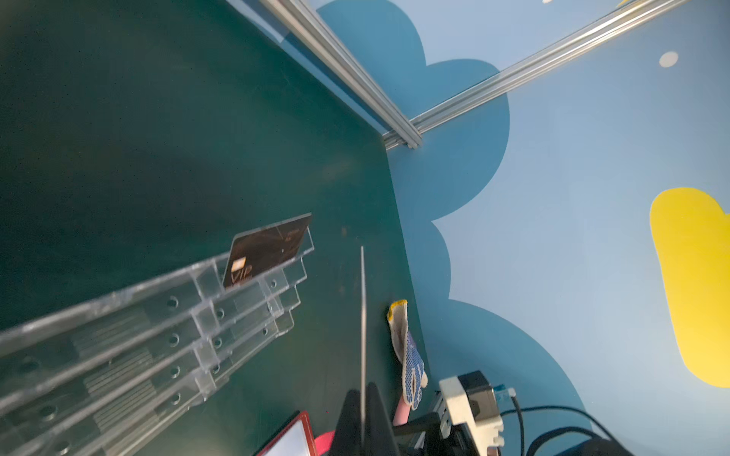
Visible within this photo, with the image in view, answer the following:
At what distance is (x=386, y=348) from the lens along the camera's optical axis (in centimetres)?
50.8

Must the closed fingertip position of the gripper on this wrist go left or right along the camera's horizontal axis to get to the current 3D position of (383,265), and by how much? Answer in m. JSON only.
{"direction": "right", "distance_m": 0.049}

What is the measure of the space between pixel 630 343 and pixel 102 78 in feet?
2.923

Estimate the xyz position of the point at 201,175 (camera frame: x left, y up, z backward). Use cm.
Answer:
(16.4, 6.3, -26.2)

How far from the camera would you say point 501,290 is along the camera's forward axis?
63.2 cm

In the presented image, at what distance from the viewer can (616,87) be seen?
1.705 feet

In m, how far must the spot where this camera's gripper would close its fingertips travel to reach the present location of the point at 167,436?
0.208

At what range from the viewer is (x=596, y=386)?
0.553 metres

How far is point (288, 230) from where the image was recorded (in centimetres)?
21.7

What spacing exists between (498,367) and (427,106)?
25.56 inches

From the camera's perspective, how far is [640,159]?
50.8 cm

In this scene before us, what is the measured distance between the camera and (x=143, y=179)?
0.718 feet

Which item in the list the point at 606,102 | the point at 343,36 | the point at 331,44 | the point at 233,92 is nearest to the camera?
the point at 233,92

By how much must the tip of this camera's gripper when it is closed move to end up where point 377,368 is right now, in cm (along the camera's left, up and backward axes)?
(-3.1, -16.8, -37.4)

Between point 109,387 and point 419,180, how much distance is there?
674 millimetres

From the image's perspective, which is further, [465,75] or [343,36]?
[465,75]

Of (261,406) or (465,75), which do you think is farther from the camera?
(465,75)

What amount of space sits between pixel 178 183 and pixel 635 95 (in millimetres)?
798

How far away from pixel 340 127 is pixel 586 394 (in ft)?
2.496

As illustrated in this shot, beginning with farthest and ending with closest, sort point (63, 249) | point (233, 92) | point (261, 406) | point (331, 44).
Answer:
point (331, 44), point (233, 92), point (261, 406), point (63, 249)

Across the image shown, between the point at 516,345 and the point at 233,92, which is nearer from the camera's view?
the point at 233,92

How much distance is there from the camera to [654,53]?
49.2cm

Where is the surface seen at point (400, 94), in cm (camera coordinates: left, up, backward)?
(-9.5, 32.3, -60.2)

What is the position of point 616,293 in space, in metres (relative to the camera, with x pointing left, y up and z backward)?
(-0.536, -0.103, -0.532)

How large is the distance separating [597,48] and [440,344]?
0.719 m

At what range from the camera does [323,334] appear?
1.204 ft

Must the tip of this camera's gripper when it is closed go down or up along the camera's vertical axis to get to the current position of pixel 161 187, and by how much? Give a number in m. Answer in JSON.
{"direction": "up", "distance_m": 0.096}
